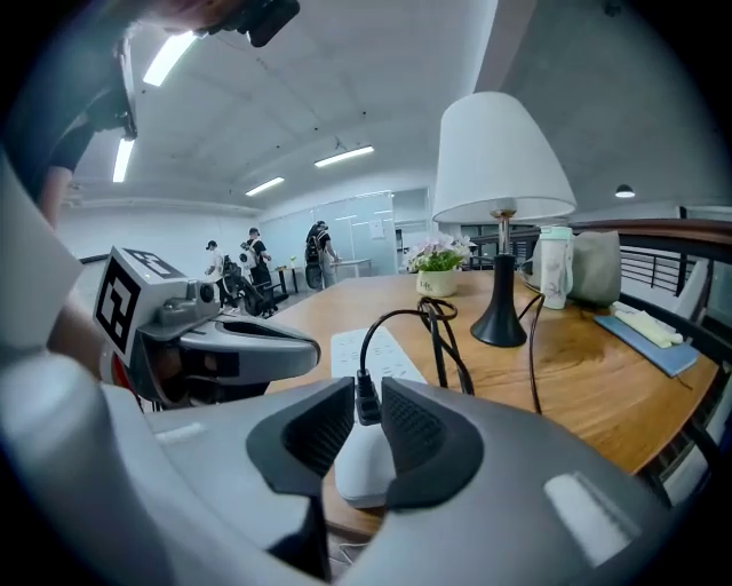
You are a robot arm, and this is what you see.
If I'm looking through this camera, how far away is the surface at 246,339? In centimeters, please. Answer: That's 10.9 cm.
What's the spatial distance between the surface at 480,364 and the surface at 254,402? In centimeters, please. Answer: That's roughly 24.4 cm.
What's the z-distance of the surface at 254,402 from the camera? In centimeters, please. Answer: The surface at 254,402 sits about 6.1 cm away.
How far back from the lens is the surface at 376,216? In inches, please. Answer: It's 158.8 in away.
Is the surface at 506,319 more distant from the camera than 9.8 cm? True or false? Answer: True
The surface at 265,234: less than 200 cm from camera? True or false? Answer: False
